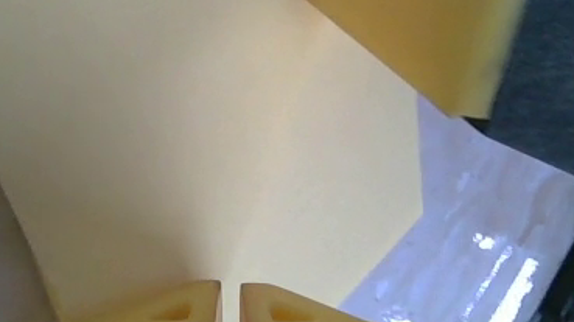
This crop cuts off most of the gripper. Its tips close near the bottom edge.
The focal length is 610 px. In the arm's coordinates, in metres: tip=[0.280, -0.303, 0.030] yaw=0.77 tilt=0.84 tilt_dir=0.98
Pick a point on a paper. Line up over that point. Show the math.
Paper: pixel (159, 115)
Going straight down, the gripper lands at: (170, 275)
Offset right in the image ≈ -0.003 m
Offset up in the image ≈ 0.029 m
Image right, in the arm's axes = (cos(yaw), sin(yaw)) = (cos(0.77), sin(0.77)) = (0.718, 0.696)
Image up, in the arm's axes = (-sin(yaw), cos(yaw)) = (-0.696, 0.718)
Move = offset right × image right + offset up × image up = -0.003 × (0.718, 0.696) + 0.029 × (-0.696, 0.718) = (-0.022, 0.019) m
Target = tip + move = (0.280, -0.303) + (-0.022, 0.019) = (0.258, -0.284) m
Distance to move = √((-0.022)² + 0.019²) = 0.029 m
Lined up before the move (within 0.02 m)? 0.029 ≥ 0.02, so no
